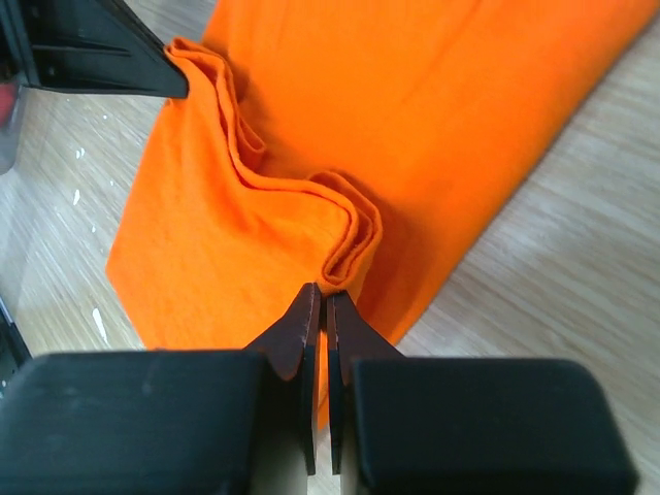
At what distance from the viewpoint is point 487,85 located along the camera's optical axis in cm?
15.7

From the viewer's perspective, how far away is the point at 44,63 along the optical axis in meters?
0.225

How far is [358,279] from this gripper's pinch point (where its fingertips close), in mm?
21

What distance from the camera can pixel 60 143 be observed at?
1.356 feet

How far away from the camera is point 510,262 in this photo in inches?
6.36

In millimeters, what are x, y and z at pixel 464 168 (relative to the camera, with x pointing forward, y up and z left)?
(164, 32, -54)

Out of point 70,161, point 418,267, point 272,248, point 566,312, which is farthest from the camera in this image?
point 70,161

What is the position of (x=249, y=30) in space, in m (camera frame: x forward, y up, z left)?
(0.233, 0.126, 0.048)

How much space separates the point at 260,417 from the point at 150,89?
258 millimetres

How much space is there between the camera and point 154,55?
0.768 feet

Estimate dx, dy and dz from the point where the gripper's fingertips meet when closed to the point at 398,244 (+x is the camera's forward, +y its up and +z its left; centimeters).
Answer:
(3.1, 1.9, -3.3)

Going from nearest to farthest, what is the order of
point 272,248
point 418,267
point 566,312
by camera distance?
point 566,312 → point 418,267 → point 272,248

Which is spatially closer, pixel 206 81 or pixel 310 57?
pixel 310 57

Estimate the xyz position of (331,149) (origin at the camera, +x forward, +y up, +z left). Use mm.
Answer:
(203, 49, 0)

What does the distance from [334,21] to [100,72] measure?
0.144 meters

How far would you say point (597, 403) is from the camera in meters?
0.033

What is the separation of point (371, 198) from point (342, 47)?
0.254 feet

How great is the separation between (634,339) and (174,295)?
25.1cm

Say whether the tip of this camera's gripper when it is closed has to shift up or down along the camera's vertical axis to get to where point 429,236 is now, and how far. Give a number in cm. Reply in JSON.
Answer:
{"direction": "up", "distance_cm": 2.2}

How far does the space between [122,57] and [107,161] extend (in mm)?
147

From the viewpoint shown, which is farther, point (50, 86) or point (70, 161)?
point (70, 161)

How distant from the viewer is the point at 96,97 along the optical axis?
365mm

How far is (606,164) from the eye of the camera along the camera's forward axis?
0.466 ft

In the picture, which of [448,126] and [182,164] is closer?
[448,126]

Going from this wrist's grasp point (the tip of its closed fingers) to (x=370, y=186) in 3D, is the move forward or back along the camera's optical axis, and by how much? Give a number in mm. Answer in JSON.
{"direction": "forward", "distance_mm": 39}

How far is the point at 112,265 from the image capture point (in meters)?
0.324

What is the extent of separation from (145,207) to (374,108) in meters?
0.187
